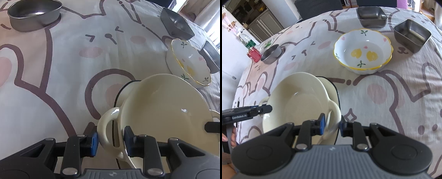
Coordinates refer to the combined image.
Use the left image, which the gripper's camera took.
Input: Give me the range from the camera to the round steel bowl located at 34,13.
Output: ~0.266 m.
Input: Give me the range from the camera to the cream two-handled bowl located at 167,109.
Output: ~0.213 m.
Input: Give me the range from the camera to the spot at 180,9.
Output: ~2.065 m.
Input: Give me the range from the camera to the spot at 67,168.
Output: ~0.060 m.
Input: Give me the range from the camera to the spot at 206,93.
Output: ~0.356 m.
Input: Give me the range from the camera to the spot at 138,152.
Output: ~0.098 m.
